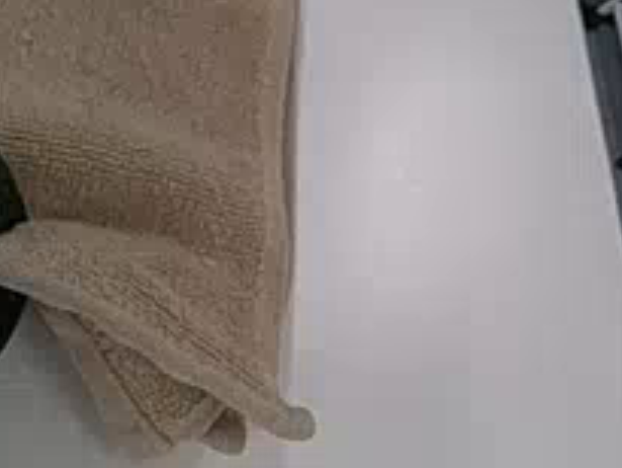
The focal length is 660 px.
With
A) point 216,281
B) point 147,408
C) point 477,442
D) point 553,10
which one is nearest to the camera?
point 147,408

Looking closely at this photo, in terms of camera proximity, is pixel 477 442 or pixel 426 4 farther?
pixel 426 4

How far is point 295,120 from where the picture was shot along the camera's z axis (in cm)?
28.3

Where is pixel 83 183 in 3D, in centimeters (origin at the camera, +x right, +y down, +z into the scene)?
(-7.5, -1.7, 21.2)

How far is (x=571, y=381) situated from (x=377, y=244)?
106 millimetres

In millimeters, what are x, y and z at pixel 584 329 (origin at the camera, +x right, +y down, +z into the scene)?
(124, 44, 312)

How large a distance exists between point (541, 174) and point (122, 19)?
0.712 feet

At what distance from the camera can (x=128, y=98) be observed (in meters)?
0.233

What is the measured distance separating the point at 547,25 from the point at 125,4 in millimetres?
260

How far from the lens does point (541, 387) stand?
0.286 metres

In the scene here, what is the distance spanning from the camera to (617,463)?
0.288 meters

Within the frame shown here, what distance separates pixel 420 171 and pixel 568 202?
3.49 inches

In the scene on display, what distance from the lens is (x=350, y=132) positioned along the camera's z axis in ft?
0.973

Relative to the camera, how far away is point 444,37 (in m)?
0.355

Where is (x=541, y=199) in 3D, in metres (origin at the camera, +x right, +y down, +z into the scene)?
(0.112, -0.017, 0.337)

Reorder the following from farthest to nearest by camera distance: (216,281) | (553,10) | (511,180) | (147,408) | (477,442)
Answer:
(553,10), (511,180), (477,442), (216,281), (147,408)

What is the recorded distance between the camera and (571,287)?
32.0cm

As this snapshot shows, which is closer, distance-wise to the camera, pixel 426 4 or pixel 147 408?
pixel 147 408

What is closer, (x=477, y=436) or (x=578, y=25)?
(x=477, y=436)

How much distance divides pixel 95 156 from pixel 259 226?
0.062 meters

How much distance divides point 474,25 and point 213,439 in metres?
0.271

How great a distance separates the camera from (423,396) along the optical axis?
0.258 metres

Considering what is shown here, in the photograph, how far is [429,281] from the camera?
0.928 feet
